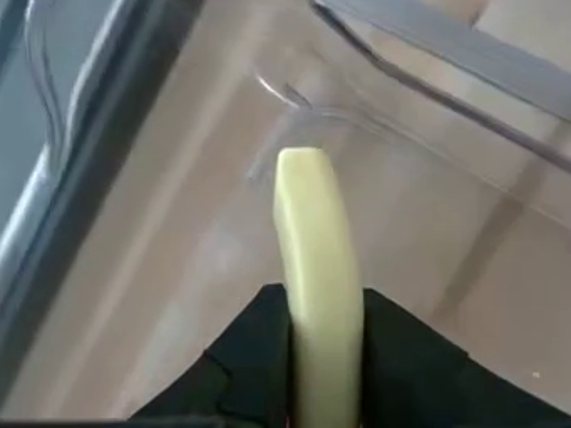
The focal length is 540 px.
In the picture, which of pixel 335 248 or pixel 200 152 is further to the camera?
pixel 200 152

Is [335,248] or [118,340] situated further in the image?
[118,340]

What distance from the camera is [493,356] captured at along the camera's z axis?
0.556 ft

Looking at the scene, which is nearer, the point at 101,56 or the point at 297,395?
the point at 297,395

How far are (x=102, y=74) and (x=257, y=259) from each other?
3.83 inches

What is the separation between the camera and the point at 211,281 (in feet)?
0.68

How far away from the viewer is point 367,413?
0.286ft

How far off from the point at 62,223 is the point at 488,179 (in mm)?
169

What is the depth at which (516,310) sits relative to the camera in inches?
6.59

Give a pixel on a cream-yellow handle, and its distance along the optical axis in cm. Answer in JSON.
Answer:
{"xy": [315, 271], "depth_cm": 8.6}

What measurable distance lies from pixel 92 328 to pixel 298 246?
16.8cm

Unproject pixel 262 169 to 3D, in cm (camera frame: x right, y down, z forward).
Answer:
(-0.9, -1.6, 19.9)

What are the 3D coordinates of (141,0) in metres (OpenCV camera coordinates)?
(-0.056, -0.083, 0.208)

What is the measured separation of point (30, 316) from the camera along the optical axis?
240 millimetres

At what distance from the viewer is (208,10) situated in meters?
0.21

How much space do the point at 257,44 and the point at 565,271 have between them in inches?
5.07

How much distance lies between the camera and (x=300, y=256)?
0.292 feet

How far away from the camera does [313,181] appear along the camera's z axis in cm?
10.1
